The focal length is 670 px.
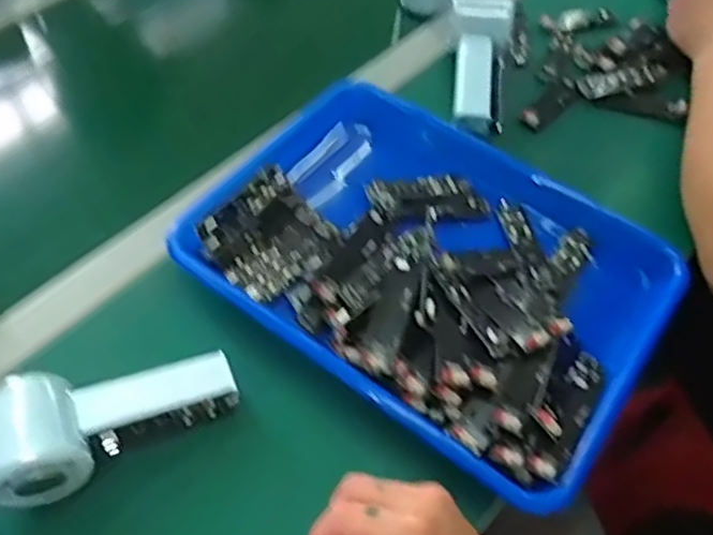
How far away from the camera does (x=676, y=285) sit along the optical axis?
19.36 inches

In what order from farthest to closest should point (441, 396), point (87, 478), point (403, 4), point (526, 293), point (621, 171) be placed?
point (403, 4) > point (621, 171) > point (526, 293) > point (441, 396) > point (87, 478)

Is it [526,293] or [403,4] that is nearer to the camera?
[526,293]

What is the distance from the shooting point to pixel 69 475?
39.6 cm

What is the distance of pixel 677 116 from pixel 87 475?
577 mm

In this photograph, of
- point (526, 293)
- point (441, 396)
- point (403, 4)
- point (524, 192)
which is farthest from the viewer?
point (403, 4)

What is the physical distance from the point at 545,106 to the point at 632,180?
0.107 meters

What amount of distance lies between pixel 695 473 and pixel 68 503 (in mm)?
815

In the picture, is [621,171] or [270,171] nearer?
[270,171]

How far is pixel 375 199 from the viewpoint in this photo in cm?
53.3

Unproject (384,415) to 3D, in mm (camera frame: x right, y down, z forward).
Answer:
(18, 98, 447)

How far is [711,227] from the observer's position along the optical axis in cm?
52.3

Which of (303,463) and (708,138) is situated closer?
(303,463)

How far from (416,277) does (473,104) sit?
0.209 meters

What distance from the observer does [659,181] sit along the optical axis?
0.632 meters

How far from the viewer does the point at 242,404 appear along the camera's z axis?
449mm

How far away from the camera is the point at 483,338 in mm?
462

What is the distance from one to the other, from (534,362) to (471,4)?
0.352 meters

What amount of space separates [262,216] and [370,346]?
0.481ft

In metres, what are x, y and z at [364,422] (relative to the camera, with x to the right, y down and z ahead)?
(0.005, 0.104, 0.452)

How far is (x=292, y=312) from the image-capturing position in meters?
0.488

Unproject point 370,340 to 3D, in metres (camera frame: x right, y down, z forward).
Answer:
(0.009, 0.049, 0.454)

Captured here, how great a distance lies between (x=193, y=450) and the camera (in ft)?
1.419
